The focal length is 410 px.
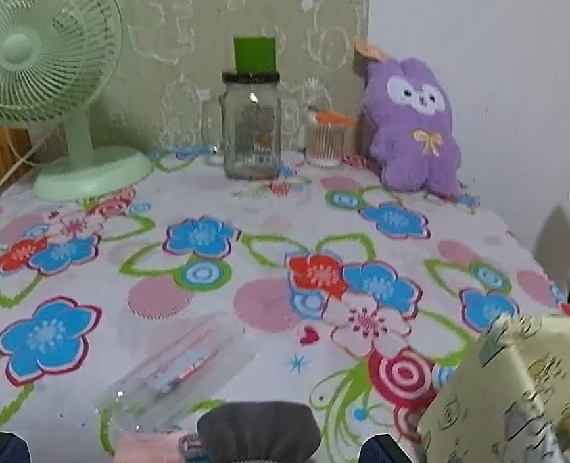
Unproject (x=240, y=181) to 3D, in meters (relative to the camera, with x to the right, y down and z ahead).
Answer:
(-0.056, -0.066, 0.523)

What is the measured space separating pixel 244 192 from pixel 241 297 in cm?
20.7

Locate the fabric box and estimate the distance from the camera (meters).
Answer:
(519,438), 0.115 meters

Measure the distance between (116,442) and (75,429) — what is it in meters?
0.028

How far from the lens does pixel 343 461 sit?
19.2 centimetres

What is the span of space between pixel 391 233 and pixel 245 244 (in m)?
0.159

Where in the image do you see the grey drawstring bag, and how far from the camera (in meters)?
(256, 458), 0.153 meters

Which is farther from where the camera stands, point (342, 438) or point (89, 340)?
point (89, 340)

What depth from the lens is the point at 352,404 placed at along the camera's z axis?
22.7 cm

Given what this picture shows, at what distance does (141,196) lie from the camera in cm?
47.2

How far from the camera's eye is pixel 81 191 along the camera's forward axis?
466 millimetres

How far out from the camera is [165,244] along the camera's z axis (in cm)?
37.4

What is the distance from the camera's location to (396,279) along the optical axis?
34.9 cm

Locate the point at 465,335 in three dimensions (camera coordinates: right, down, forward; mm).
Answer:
(147, 73, 293)

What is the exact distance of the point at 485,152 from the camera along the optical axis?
26.52 inches

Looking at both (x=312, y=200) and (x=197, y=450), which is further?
(x=312, y=200)

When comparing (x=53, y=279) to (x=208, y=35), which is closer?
(x=53, y=279)

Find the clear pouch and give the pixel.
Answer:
[181,376]

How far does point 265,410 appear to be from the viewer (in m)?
0.173

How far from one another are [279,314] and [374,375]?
0.278 feet
